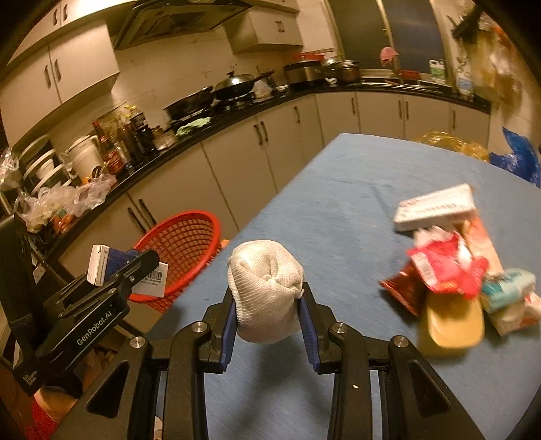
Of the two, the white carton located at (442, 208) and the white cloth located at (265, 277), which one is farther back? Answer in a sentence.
Comparing the white cloth located at (265, 277) and the white carton located at (442, 208), the more distant object is the white carton.
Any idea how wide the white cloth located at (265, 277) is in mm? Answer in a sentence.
To grasp the white cloth located at (265, 277), the gripper must open about 36 millimeters.
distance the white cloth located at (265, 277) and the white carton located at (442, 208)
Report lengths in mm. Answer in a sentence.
The straight-line distance between the white cloth located at (265, 277) and the white carton located at (442, 208) is 220 millimeters.
